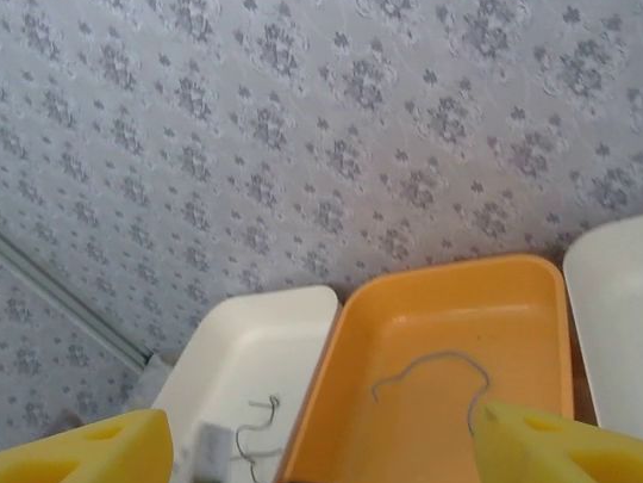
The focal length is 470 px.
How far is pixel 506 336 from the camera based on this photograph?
1.637ft

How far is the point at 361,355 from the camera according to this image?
557mm

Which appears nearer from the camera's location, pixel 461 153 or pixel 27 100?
pixel 461 153

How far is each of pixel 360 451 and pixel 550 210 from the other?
12.68 inches

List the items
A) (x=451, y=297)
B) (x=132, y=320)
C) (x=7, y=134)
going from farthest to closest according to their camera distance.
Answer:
(x=132, y=320)
(x=7, y=134)
(x=451, y=297)

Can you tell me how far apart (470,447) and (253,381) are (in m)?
0.334

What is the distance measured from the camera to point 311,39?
0.424m

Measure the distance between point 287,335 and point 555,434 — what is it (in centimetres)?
63.7

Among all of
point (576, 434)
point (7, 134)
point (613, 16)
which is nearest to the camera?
point (576, 434)

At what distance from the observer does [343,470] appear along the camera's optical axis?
0.478 metres

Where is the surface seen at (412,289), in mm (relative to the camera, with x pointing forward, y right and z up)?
(560, 109, -58)

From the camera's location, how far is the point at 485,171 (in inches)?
18.56

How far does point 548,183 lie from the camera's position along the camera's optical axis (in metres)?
0.463

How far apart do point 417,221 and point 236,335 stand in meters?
0.361

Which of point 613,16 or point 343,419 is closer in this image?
point 613,16

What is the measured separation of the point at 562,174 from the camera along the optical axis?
17.84 inches

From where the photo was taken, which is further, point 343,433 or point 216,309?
point 216,309

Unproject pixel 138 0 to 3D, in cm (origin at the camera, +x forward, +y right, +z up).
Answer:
(43.8, -17.2, 22.7)

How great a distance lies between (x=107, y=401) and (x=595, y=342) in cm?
80.7

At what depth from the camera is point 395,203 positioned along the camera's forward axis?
0.525 m

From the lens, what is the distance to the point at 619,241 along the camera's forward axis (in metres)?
0.443

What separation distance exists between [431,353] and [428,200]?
175mm

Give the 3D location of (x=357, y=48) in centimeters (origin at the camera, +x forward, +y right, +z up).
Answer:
(41.9, 3.2, 17.3)
